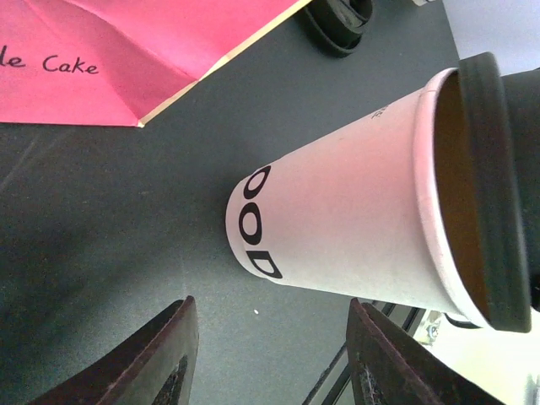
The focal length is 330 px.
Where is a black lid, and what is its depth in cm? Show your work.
Position in the image: (501, 105)
Opposite edges: (499, 75), (499, 329)
Apparent size = 329 − 75 = 254 px
Physical size ≈ 6.8 cm
Distance = focal length × physical size ÷ apparent size = 330 × 6.8 ÷ 254 = 8.8 cm
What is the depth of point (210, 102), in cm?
17.5
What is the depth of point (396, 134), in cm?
9.7
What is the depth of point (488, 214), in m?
0.077
